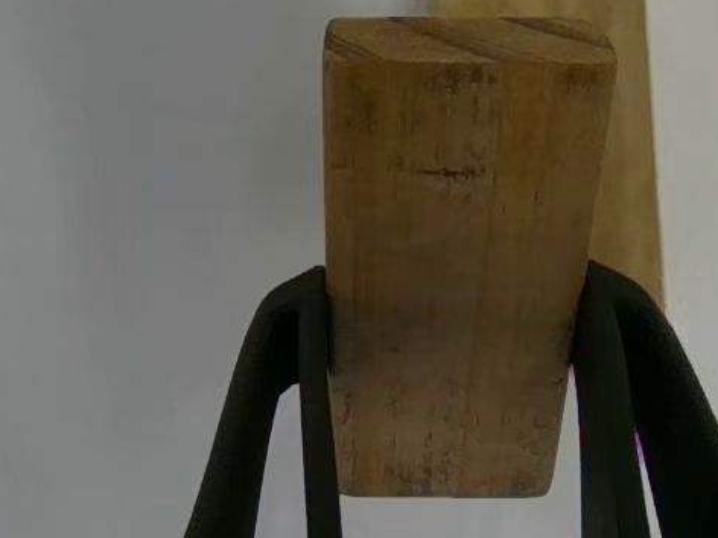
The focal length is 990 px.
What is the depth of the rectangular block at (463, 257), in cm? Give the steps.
Physical size: about 3.2 cm
Endpoints: (326, 257), (586, 257)
Apparent size = 586 - 326 = 260 px
Distance = focal length * physical size / apparent size = 990 * 3.2 / 260 = 12.2 cm
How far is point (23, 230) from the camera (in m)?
0.215
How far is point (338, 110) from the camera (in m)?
0.112
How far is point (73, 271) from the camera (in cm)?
21.9
